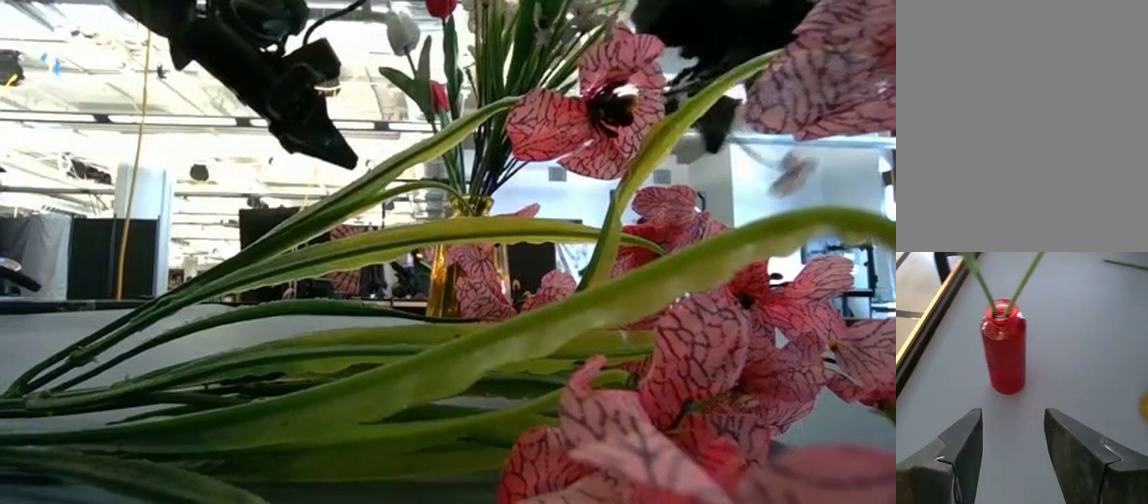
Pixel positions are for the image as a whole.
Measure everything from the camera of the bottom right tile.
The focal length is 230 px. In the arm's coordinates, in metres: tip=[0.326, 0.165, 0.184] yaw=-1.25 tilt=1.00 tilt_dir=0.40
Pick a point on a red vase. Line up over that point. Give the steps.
Red vase: pixel (1004, 346)
Going straight down, the gripper lands at: (1020, 495)
Error right in the picture ≈ -0.007 m
Error up in the picture ≈ 0.129 m
Picture right, in the arm's axes = (cos(yaw), sin(yaw)) = (cos(-1.25), sin(-1.25)) = (0.315, -0.949)
Picture up, in the arm's axes = (-sin(yaw), cos(yaw)) = (0.949, 0.315)
Move = error right × picture right + error up × picture up = -0.007 × (0.315, -0.949) + 0.129 × (0.949, 0.315) = (0.120, 0.047) m
Goal = tip + move = (0.326, 0.165) + (0.120, 0.047) = (0.446, 0.212) m
Length of the move = √(0.120² + 0.047²) = 0.129 m
Lined up to begin with (within 0.02 m)? 0.129 ≥ 0.02, so no
